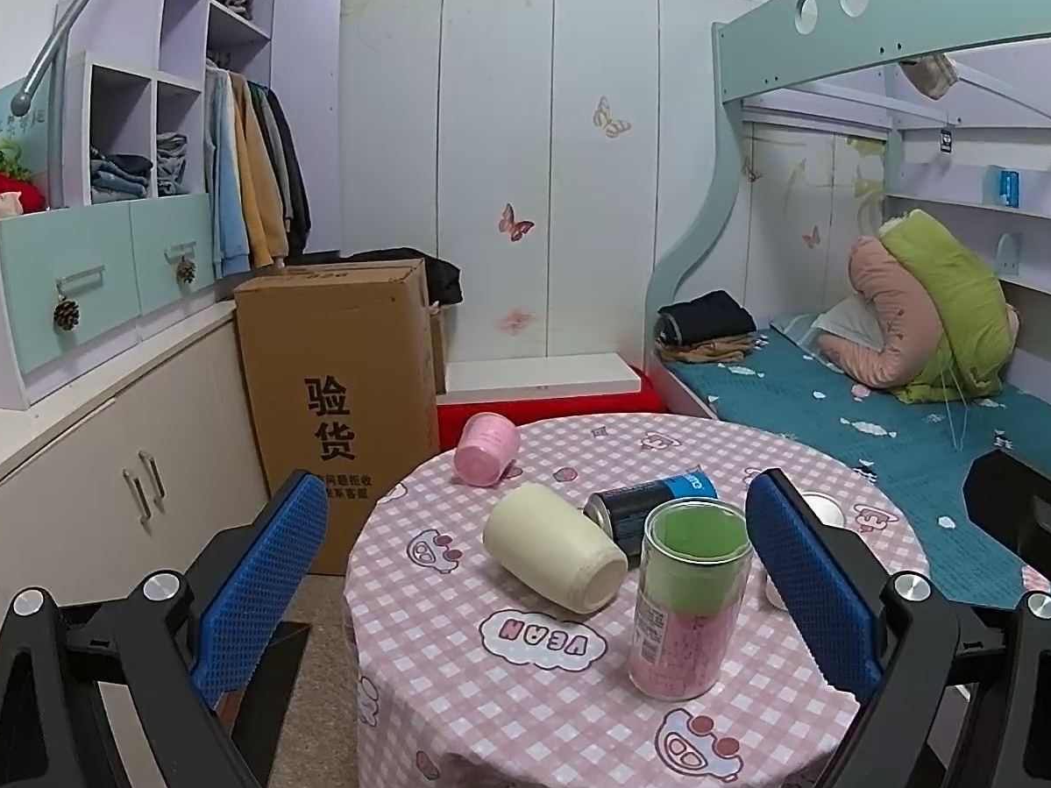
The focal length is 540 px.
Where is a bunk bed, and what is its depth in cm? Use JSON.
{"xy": [929, 424], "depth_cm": 119.8}
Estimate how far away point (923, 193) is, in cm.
175.8
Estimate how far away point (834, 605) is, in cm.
6.9
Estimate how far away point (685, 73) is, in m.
1.802
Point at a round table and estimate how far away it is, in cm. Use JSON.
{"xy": [536, 739], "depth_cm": 26.5}
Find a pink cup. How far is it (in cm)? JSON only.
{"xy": [485, 448], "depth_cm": 56.8}
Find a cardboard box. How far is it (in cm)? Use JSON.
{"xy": [339, 407], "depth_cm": 120.6}
